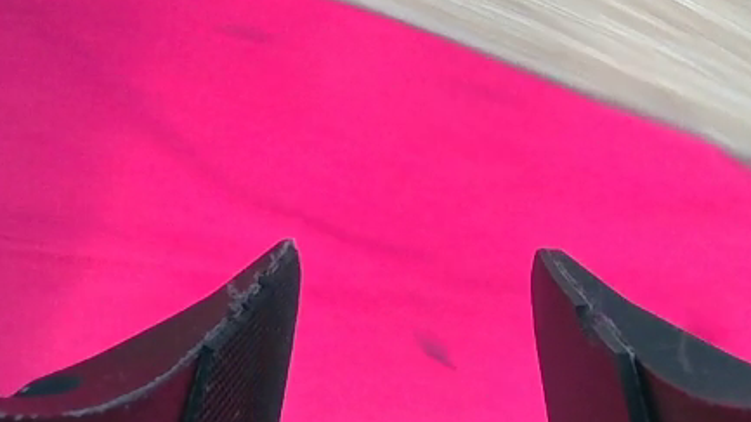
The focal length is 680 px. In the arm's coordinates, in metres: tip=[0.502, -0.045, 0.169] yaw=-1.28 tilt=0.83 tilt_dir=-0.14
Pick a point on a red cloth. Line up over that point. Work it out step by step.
Red cloth: at (118, 110)
Going straight down, the gripper lands at: (267, 171)
Gap right in the image: about -0.057 m
Gap up in the image: about 0.026 m
Image right, in the arm's axes = (cos(yaw), sin(yaw)) = (cos(-1.28), sin(-1.28)) = (0.287, -0.958)
Image up, in the arm's axes = (-sin(yaw), cos(yaw)) = (0.958, 0.287)
Move = gap right * image right + gap up * image up = -0.057 * (0.287, -0.958) + 0.026 * (0.958, 0.287) = (0.009, 0.062) m
Goal = tip + move = (0.502, -0.045) + (0.009, 0.062) = (0.511, 0.017) m
Length of the move = sqrt(0.009^2 + 0.062^2) = 0.063 m
Lined up already (within 0.02 m)? 0.063 >= 0.02, so no
